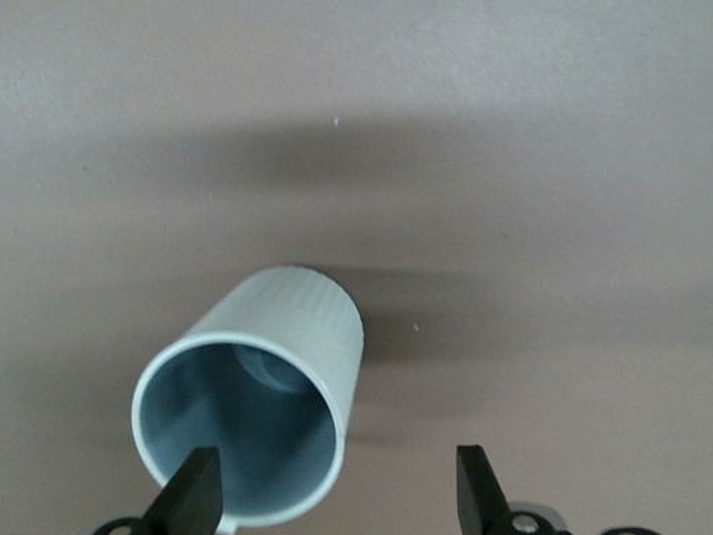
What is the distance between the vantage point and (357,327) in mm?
277

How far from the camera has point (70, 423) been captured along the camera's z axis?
0.333 meters

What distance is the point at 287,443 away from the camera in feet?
0.850

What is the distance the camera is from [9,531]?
1.204 feet

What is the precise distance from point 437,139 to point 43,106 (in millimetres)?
198

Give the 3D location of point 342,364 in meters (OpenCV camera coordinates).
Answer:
(-0.006, 0.041, 0.228)

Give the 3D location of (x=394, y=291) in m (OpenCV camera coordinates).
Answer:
(0.020, 0.012, 0.281)

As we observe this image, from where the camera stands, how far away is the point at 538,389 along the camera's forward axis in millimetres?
287

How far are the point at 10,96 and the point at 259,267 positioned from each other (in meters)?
0.151

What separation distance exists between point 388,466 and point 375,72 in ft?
0.713

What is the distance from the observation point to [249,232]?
0.282 meters

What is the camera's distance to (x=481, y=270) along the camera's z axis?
0.891 feet

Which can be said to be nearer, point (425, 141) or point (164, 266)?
point (425, 141)

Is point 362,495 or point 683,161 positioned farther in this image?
point 362,495

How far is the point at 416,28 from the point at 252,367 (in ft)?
0.641

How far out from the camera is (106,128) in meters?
0.274

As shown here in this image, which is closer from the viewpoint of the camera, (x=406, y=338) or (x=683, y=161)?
(x=683, y=161)

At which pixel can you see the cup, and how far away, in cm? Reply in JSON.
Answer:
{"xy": [274, 349], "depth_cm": 19.7}
